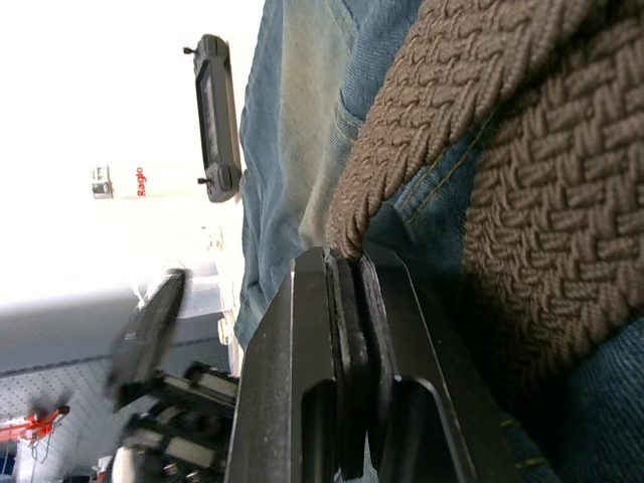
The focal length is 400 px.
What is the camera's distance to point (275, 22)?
24.8 cm

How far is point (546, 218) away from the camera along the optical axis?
0.062 m

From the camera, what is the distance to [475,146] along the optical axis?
7.1cm

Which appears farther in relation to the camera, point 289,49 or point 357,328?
point 289,49

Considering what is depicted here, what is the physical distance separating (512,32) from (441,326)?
4.4 centimetres

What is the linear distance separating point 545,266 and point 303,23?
0.177m

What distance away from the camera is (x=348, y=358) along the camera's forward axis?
6.0cm

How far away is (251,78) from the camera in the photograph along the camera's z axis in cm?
29.9

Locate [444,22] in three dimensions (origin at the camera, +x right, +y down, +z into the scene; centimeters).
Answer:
(2.0, -3.5, 6.5)

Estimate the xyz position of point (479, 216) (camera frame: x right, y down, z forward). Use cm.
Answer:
(3.0, -0.4, 7.4)

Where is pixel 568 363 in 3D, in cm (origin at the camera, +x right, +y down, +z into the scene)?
(4.1, 2.1, 6.5)

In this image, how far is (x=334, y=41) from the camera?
0.170m

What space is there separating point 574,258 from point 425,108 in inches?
1.31

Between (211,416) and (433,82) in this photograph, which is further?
(211,416)

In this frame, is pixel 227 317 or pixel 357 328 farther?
pixel 227 317

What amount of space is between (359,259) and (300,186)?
14.4 cm

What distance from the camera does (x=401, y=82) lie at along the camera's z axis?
0.072 metres

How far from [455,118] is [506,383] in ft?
0.163

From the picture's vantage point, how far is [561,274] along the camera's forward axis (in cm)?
6.2

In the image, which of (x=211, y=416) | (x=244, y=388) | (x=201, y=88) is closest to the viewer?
(x=244, y=388)

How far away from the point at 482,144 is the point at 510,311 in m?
0.030

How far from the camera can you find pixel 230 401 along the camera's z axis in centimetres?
17.4

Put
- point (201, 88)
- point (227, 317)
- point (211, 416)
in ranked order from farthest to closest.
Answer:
point (227, 317) > point (201, 88) > point (211, 416)
